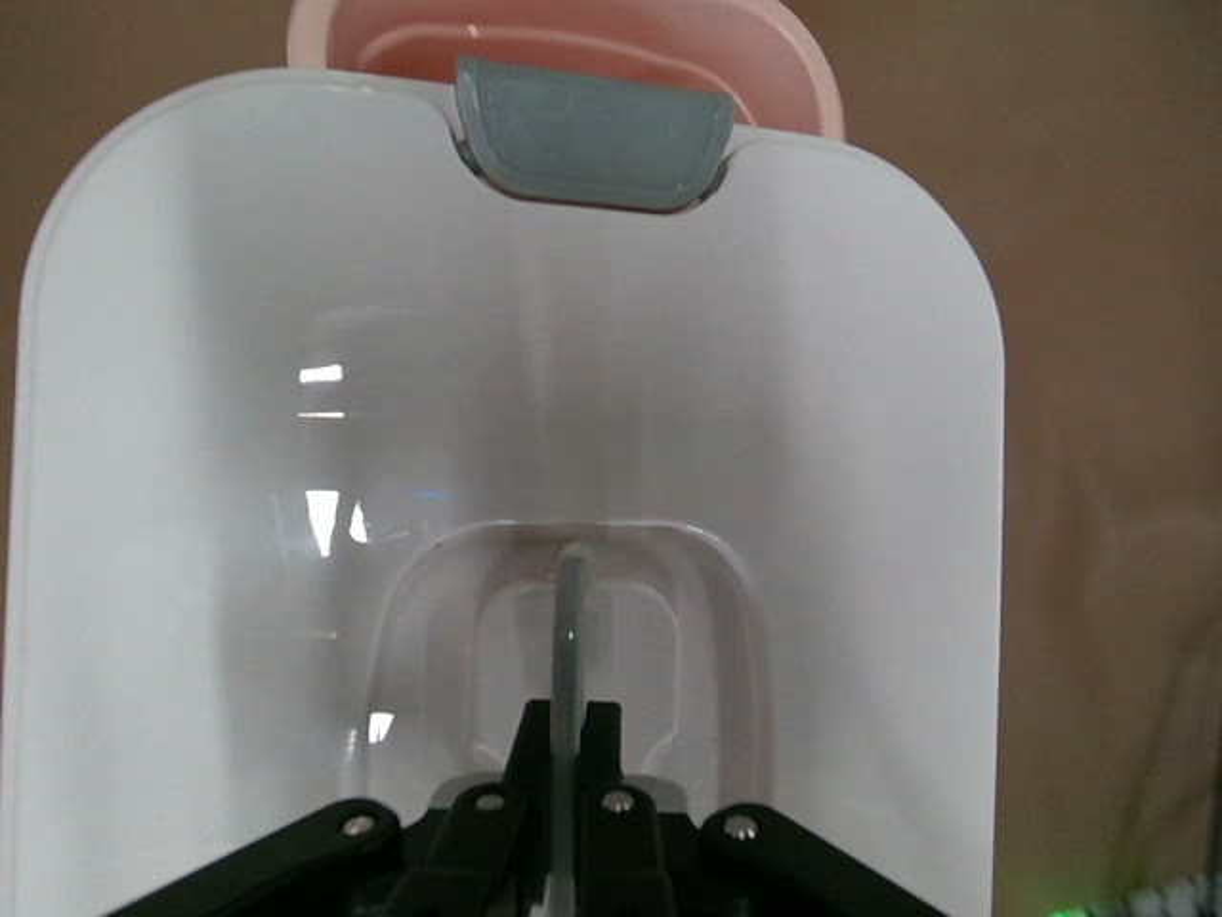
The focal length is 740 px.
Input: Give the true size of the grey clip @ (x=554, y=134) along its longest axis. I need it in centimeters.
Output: 6.1 centimeters
